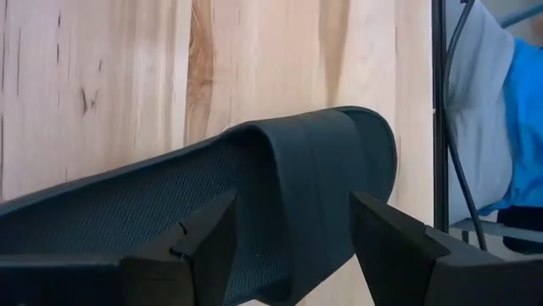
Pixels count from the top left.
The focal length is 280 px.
The black slide at (294, 161) is located 5.5 cm from the end effector's fingertips.
